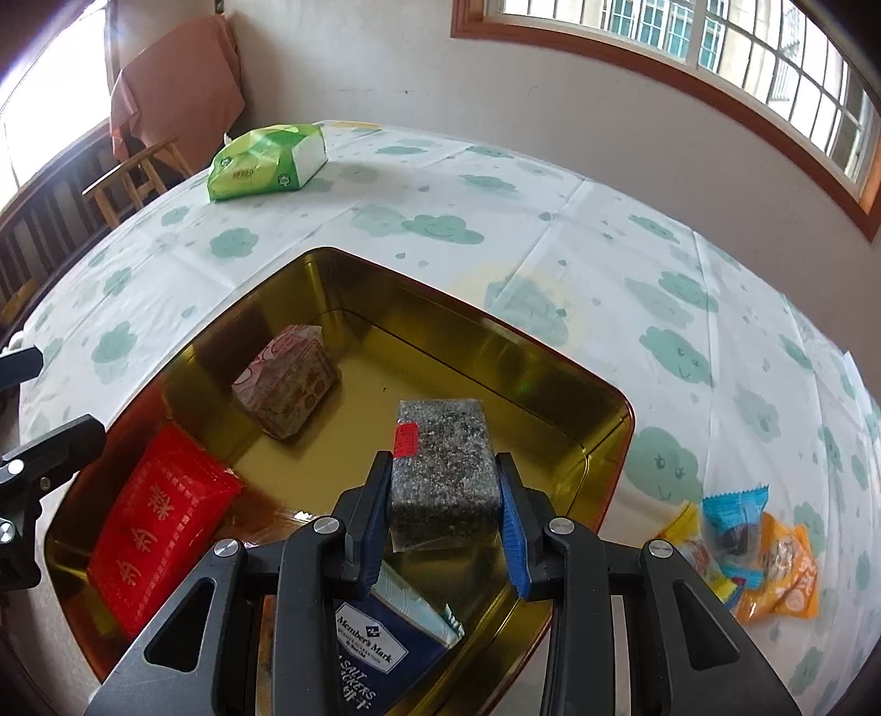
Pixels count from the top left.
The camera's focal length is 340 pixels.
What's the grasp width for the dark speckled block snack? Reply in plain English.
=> 0.032 m, roughly.
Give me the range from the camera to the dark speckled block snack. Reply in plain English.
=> It's about 0.096 m away.
